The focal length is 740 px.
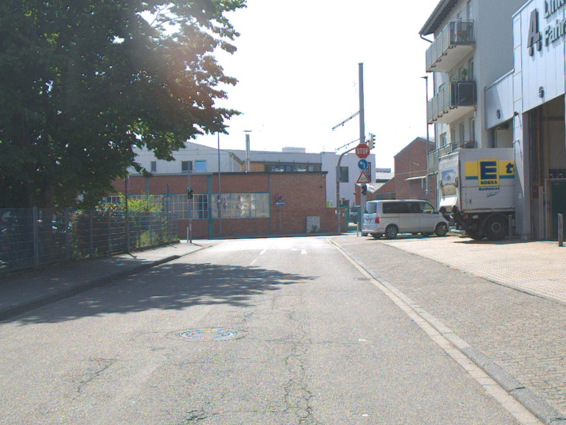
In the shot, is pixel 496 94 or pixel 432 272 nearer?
pixel 432 272

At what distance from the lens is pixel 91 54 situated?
2313cm

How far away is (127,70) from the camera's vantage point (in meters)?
19.4

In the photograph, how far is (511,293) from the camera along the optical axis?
1252 cm

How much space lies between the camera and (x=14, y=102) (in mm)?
20266

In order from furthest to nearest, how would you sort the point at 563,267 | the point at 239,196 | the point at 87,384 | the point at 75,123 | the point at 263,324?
the point at 239,196 → the point at 75,123 → the point at 563,267 → the point at 263,324 → the point at 87,384

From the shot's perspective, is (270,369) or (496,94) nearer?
(270,369)

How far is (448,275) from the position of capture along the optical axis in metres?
16.5

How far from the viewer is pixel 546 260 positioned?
1838 centimetres

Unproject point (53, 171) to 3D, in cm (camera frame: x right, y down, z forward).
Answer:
(-615, -104, 2033)

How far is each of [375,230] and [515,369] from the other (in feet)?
103

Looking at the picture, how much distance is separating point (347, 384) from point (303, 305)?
557 centimetres

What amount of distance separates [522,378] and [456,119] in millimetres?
34065

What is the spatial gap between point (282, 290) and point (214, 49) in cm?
1093

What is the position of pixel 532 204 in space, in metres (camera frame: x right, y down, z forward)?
(9.73, -0.29, 28.51)

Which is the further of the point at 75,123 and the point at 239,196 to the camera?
the point at 239,196

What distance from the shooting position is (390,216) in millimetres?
38500

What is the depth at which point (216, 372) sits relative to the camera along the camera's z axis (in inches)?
286

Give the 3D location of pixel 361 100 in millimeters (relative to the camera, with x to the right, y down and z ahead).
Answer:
(4671, -6312, 43798)

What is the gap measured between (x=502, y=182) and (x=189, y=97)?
46.0 feet

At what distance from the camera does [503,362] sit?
289 inches

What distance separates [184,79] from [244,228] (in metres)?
40.0

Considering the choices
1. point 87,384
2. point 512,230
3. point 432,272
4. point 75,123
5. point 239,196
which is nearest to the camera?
point 87,384
